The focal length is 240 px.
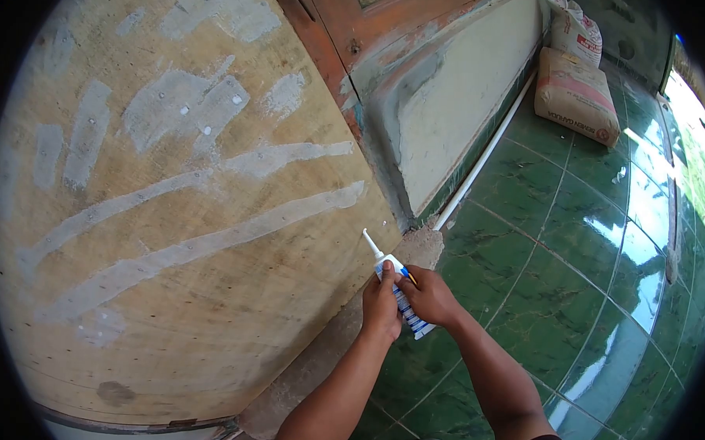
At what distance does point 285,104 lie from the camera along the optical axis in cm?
22.2

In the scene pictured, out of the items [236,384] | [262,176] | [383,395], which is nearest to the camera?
[262,176]

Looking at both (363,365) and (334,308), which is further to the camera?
(334,308)

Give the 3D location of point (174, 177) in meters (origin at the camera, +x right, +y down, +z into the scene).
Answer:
(-0.164, -0.040, 0.175)

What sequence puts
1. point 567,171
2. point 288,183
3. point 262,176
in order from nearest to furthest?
point 262,176 → point 288,183 → point 567,171

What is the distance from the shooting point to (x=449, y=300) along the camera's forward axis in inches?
13.77

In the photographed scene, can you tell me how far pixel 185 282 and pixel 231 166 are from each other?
0.504 ft

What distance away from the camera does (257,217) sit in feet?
0.899

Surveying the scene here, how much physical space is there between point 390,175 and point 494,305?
422 mm

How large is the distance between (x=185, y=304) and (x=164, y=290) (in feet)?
0.147

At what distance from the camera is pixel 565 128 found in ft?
1.936

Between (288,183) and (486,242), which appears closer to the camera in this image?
(288,183)

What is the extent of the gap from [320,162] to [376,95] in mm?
126

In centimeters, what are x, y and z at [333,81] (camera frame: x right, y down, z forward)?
(-2.4, -16.7, 25.7)

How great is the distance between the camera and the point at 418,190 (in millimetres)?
521

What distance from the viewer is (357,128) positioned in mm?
331

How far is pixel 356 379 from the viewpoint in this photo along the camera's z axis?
0.306 meters

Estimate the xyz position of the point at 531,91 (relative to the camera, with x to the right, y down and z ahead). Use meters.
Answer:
(0.765, -0.559, 0.712)

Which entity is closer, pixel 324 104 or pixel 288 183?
pixel 324 104

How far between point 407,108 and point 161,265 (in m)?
0.400

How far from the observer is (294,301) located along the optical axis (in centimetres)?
43.1

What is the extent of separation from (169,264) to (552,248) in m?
0.808

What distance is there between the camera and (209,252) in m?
0.245
